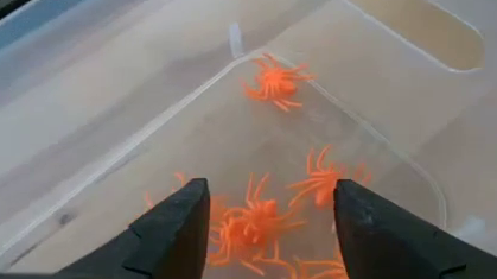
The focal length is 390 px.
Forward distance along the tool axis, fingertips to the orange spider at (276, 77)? 9.2 centimetres
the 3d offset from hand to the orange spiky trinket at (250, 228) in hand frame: 0.6 centimetres left, then 3.5 centimetres down, then 3.8 centimetres forward
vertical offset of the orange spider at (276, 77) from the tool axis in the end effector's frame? 1.6 centimetres up
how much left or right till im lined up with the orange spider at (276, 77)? 0.7 centimetres right
